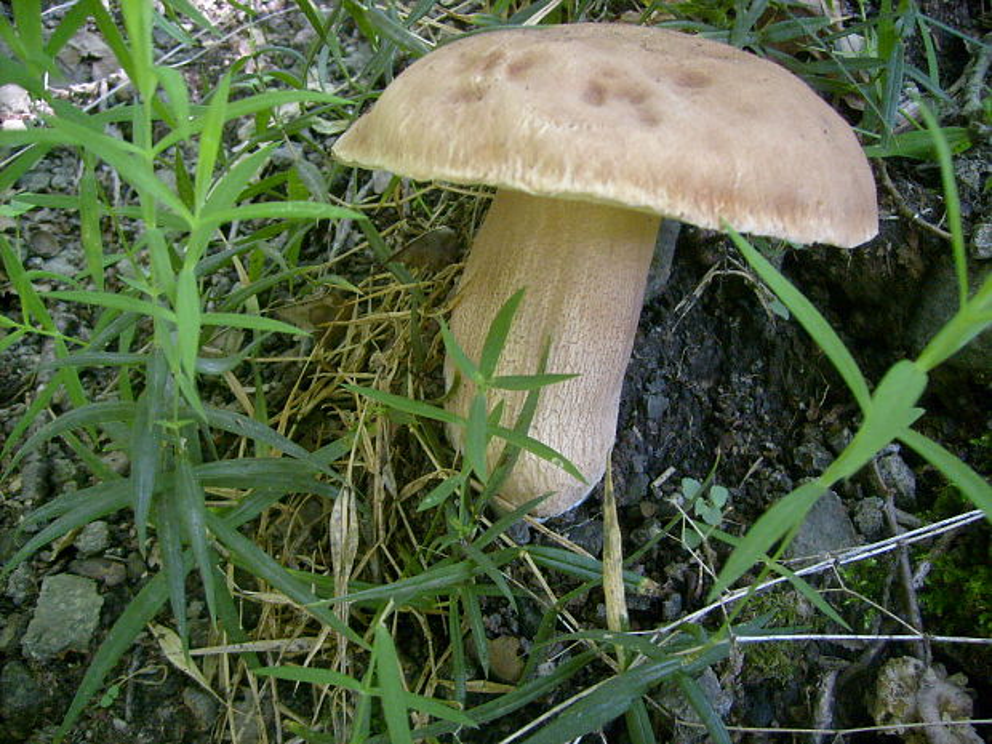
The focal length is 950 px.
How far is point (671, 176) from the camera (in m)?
0.180
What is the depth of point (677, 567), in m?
0.250
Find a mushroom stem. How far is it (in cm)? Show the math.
Location: (560, 314)
Opposite edges: (548, 516), (560, 199)
Apparent span = √((560 − 548)² + (516 − 199)²) = 317 px
Real span ≈ 7.9 cm
Distance = focal length × real span ÷ apparent span = 950 × 7.9 ÷ 317 = 23.7 cm
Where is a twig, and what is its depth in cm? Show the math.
Location: (829, 564)
Opposite edges: (640, 631), (983, 512)
Apparent span = √((983 − 640)² + (631 − 512)²) = 363 px
Real span ≈ 9.4 cm
Distance = focal length × real span ÷ apparent span = 950 × 9.4 ÷ 363 = 24.6 cm
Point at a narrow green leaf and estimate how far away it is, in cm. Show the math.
Location: (148, 442)
Opposite edges: (140, 549), (157, 351)
Apparent span = √((157 − 140)² + (549 − 351)²) = 199 px
Real span ≈ 4.0 cm
Distance = focal length × real span ÷ apparent span = 950 × 4.0 ÷ 199 = 19.1 cm
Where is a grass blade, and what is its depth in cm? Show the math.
Location: (807, 319)
Opposite edges: (725, 224), (869, 399)
Apparent span = √((869 − 725)² + (399 − 224)²) = 227 px
Real span ≈ 3.9 cm
Distance = focal length × real span ÷ apparent span = 950 × 3.9 ÷ 227 = 16.3 cm
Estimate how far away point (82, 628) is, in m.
0.232
